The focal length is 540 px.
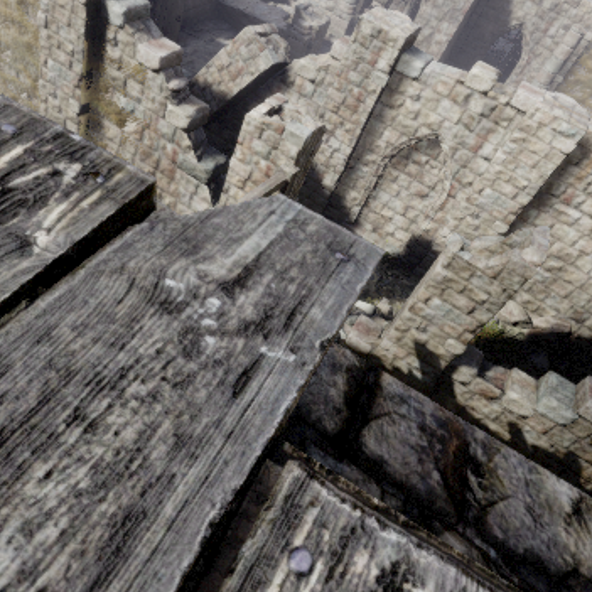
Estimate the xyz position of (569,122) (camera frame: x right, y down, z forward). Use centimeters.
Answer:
(618, -401, 1236)

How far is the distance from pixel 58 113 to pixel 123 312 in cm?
1334

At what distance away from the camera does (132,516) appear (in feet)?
3.00

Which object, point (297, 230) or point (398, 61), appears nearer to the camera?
point (297, 230)

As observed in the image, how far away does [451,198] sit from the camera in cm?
1509

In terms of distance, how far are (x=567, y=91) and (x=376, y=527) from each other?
28.6 meters

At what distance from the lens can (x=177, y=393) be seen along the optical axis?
107 cm

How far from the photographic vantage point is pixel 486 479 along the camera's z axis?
6.05ft

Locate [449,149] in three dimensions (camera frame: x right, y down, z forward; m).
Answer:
(4.04, -3.96, 14.28)

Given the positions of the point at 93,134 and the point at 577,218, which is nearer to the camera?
the point at 93,134

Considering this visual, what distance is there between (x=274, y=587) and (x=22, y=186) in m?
1.06

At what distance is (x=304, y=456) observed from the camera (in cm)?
109

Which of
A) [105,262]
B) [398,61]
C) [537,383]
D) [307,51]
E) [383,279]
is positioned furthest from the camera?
[307,51]

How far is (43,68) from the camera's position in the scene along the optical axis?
11779 millimetres

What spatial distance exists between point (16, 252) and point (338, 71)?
14199 mm

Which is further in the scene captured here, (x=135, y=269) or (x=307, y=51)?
(x=307, y=51)

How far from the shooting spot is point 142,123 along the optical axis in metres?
11.9

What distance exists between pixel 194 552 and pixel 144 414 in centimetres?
26

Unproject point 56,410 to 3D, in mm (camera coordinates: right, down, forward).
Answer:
(-439, 204, 985)

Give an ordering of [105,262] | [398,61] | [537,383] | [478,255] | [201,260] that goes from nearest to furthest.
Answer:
[105,262] < [201,260] < [478,255] < [537,383] < [398,61]

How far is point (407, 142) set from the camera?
579 inches

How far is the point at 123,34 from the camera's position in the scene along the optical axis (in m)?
10.6

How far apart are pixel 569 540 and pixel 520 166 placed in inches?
517
